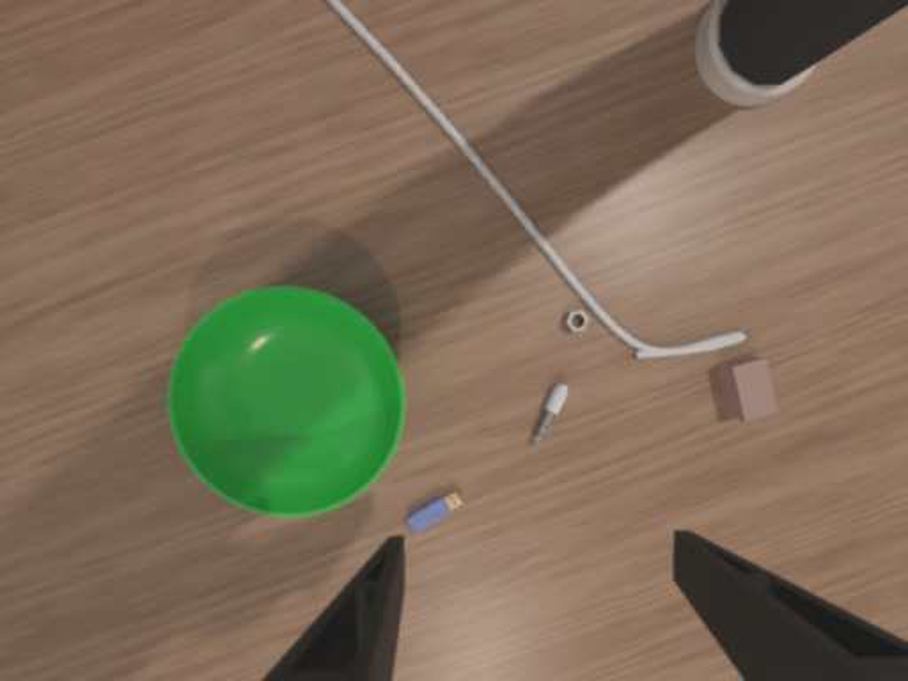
forward end effector travel left to the USB stick:
0.22 metres
range to the bowl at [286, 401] from gripper tips:
0.27 metres
L/R of the block w.r.t. gripper:
Right
the nut left or right of hand:
Right
fingertip-to-spot at [550, 211] displacement:
Right 0.05 metres / up 0.15 metres / forward 0.23 metres
